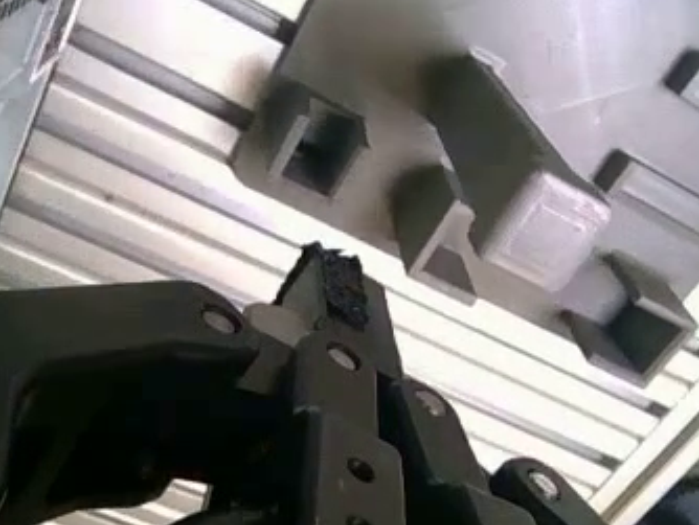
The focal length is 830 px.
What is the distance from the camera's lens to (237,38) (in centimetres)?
33.4

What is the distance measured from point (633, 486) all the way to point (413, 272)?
21.9 centimetres

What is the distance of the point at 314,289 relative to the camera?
0.468 ft

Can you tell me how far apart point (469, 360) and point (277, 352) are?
0.305 m

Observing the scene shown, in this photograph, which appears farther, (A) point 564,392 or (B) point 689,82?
(A) point 564,392

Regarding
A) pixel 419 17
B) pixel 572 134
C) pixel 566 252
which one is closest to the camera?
pixel 566 252

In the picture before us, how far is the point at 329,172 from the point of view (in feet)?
1.075

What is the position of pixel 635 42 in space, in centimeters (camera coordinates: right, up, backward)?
(11.2, 8.6, -33.8)

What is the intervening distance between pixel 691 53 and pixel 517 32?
2.74 inches

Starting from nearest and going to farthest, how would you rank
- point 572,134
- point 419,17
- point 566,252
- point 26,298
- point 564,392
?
point 26,298, point 566,252, point 419,17, point 572,134, point 564,392

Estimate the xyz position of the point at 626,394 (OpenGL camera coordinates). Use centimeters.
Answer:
(14.3, -6.9, -43.0)

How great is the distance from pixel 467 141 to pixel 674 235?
138mm

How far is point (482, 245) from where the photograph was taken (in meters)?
0.223

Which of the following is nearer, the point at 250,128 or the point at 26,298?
the point at 26,298

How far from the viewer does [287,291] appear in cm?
15.5

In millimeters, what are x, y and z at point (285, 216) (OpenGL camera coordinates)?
(-29, 20, -369)

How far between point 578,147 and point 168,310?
0.285m

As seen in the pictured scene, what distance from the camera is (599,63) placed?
341 millimetres

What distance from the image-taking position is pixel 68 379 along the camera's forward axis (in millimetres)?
86

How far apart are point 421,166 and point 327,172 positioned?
0.160 feet

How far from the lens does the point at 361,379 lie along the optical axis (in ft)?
0.373

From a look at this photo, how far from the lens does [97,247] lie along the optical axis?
0.370 meters
